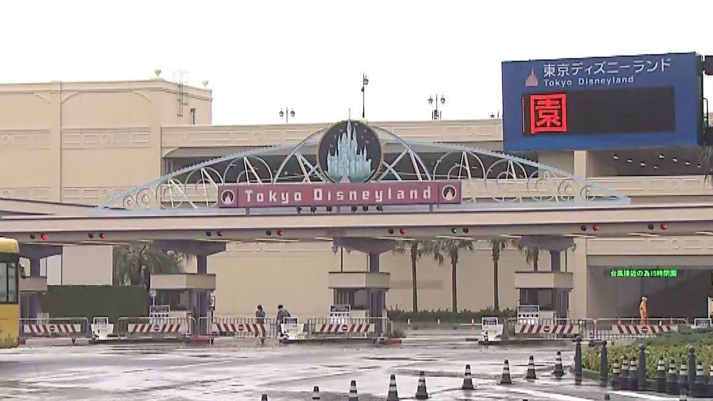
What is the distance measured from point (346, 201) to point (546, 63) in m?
25.5

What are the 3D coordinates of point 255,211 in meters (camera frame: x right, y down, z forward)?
(-4.22, 0.46, 63.96)

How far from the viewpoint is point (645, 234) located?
7945 cm

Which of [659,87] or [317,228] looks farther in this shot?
[317,228]

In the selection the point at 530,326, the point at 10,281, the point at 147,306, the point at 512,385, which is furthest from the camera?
the point at 147,306

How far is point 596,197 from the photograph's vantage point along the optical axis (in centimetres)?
7514

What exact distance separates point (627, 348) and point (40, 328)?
33.1 metres

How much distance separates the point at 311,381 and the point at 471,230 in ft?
93.8

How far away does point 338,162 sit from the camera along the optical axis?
2480 inches

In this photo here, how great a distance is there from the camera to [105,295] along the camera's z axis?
74634 millimetres

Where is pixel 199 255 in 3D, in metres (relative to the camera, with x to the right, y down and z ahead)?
(-6.81, 2.37, 66.57)

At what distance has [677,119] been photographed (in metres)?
36.4

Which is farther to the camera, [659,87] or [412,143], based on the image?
[412,143]

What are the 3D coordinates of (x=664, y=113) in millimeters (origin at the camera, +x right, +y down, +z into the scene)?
(7361, -2083, 36403)

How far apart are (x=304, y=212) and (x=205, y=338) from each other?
310 inches

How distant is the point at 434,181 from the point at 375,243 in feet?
21.8

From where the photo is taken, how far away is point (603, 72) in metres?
36.7

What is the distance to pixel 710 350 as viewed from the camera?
3305 cm

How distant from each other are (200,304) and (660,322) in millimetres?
19663

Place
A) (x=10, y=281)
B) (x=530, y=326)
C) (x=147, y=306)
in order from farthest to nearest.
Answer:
(x=147, y=306)
(x=530, y=326)
(x=10, y=281)

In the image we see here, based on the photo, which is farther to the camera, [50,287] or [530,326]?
[50,287]

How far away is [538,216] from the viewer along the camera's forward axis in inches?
2373

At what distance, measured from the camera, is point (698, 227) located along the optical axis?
58103 mm
